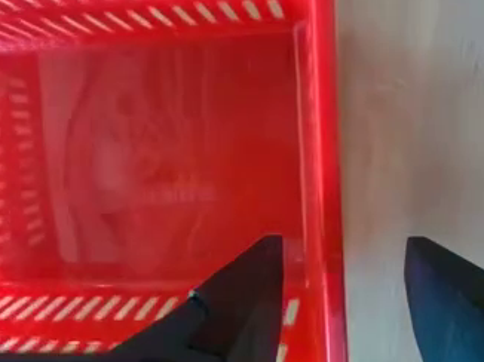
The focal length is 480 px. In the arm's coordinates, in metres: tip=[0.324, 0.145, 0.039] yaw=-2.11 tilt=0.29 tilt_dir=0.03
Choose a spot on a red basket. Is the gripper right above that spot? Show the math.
Red basket: at (83, 80)
Going straight down, the gripper lands at: (365, 219)
Gap right in the image ≈ -0.095 m
Gap up in the image ≈ 0.047 m
Image right, in the arm's axes = (cos(yaw), sin(yaw)) = (cos(-2.11), sin(-2.11)) = (-0.513, -0.858)
Image up, in the arm's axes = (-sin(yaw), cos(yaw)) = (0.858, -0.513)
Move = gap right × image right + gap up × image up = -0.095 × (-0.513, -0.858) + 0.047 × (0.858, -0.513) = (0.089, 0.057) m
New position = tip + move = (0.324, 0.145) + (0.089, 0.057) = (0.413, 0.202) m
Length of the move = √(0.089² + 0.057²) = 0.106 m
Lined up (within 0.02 m)? 0.106 ≥ 0.02, so no
